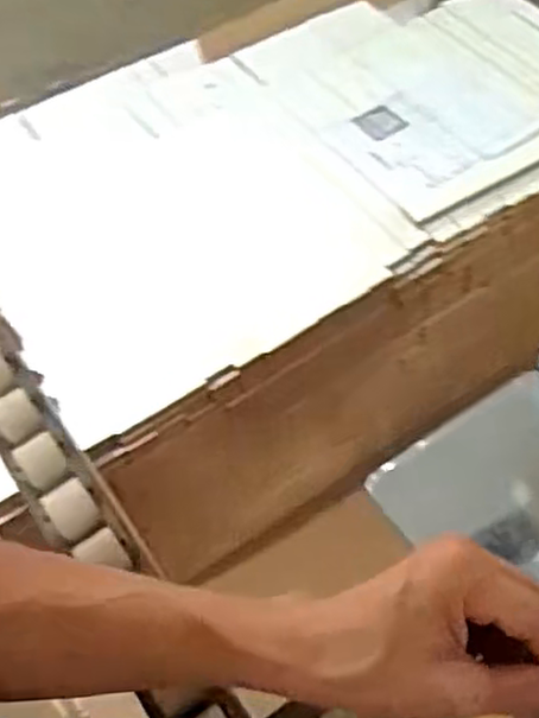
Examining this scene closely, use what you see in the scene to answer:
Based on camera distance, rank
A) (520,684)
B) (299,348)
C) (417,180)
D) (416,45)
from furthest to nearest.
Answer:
(416,45) > (417,180) > (299,348) > (520,684)

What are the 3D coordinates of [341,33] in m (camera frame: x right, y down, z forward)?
(0.125, -0.545, 1.387)

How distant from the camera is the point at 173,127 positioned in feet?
4.222

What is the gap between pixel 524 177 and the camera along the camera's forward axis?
110.9cm

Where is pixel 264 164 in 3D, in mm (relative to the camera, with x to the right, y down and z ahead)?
(-2, -296, 1276)

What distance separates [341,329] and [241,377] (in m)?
0.154

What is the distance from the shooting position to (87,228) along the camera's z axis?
4.842 ft

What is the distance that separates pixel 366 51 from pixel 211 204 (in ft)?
1.103

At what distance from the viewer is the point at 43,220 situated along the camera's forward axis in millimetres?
1517

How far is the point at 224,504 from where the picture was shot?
1.164 meters

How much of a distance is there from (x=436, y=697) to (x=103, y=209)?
1.221 metres

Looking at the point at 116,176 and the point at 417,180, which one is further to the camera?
the point at 116,176

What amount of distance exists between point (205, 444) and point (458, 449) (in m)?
0.411

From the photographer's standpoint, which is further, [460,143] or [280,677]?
[460,143]

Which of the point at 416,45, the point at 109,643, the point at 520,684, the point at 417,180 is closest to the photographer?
the point at 520,684

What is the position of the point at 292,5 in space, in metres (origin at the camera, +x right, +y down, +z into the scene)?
(0.054, -0.714, 1.689)

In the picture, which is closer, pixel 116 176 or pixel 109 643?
pixel 109 643

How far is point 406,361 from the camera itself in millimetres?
1196

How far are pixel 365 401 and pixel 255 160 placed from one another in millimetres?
407

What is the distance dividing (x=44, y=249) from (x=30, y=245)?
0.028m

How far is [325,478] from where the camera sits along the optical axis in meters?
1.259

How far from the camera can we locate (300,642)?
358mm

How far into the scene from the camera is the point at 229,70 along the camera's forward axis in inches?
52.95
